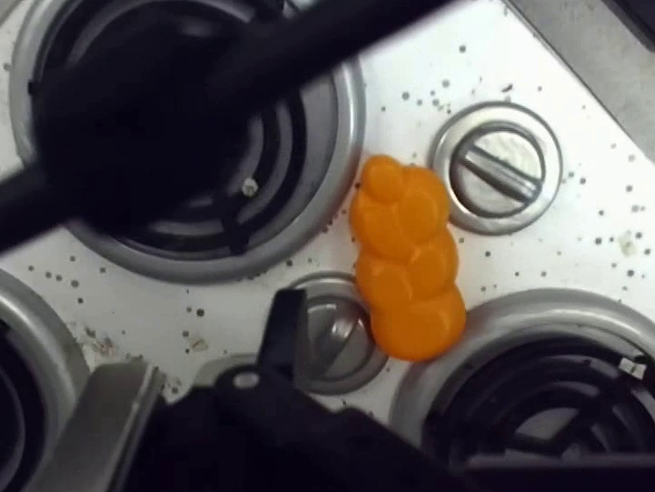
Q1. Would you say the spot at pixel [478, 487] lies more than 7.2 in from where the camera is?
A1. Nope.

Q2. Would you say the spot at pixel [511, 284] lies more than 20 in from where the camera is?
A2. Nope.

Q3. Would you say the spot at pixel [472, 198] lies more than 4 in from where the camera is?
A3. Yep.

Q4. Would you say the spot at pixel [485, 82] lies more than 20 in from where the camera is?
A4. Nope.

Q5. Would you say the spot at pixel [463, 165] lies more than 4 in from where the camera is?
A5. Yep.

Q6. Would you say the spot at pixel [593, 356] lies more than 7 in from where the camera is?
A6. Yep.

